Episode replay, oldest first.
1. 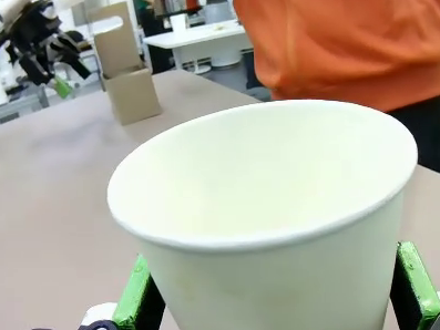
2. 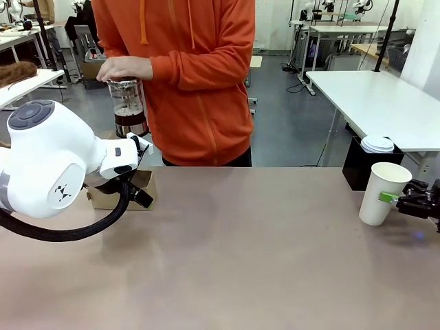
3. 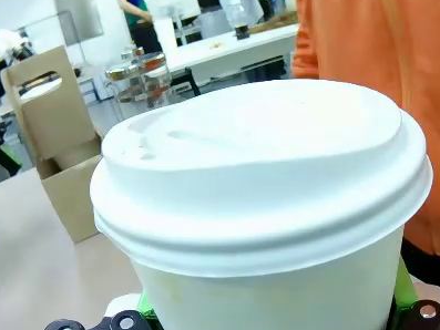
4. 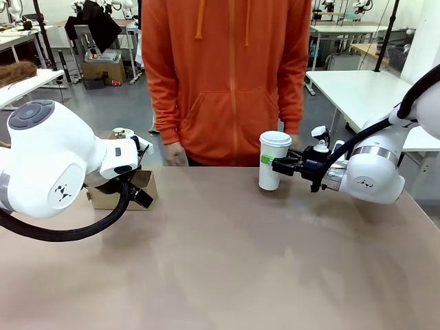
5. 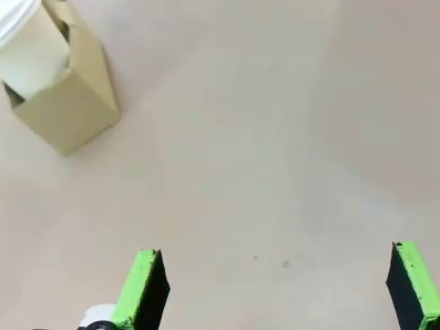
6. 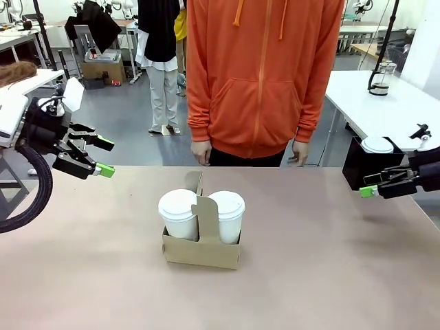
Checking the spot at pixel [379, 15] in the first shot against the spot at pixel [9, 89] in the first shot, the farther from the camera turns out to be the spot at pixel [9, 89] in the first shot.
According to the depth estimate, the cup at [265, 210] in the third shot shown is 71mm from the camera.
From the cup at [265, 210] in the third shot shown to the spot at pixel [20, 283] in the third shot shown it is 447mm.
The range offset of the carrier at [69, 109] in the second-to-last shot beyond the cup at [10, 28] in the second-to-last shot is 90mm.
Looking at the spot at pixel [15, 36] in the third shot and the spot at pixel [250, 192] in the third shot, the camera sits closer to the spot at pixel [250, 192] in the third shot.
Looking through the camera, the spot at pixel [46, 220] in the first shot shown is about 458mm away.
